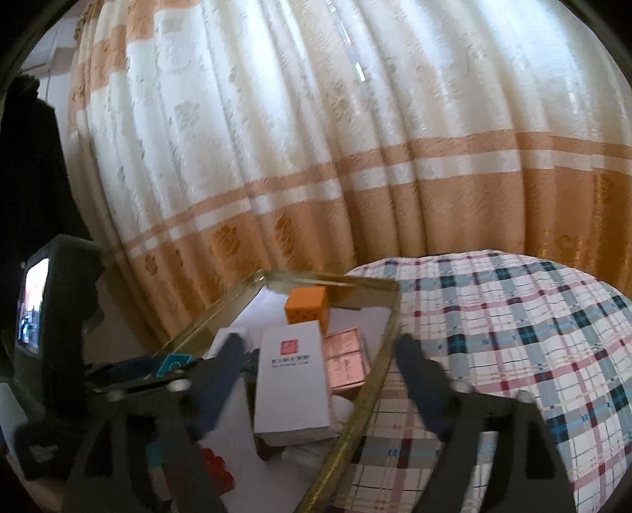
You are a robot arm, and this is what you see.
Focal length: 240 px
1. Estimate how far from the lens the surface at (435, 332) is. Tell me briefly.
About 22.4 centimeters from the camera.
2. What's the depth to the surface at (194, 412)? Answer in a sentence.
The surface at (194, 412) sits about 6.3 centimeters away.
3. What's the camera depth reading for the surface at (410, 422)? Tell me briefly.
Depth: 14.9 centimeters.
4. Say which is more distant from the camera: the surface at (343, 98) or the surface at (161, 265). Answer in a sentence.
That's the surface at (161, 265).
5. Guess how far the surface at (185, 436) is from the lens. Tell me briefly.
Close to 4.9 centimeters.
6. What's the camera depth reading for the surface at (498, 272)? Tell me briefly.
About 25.8 centimeters from the camera.
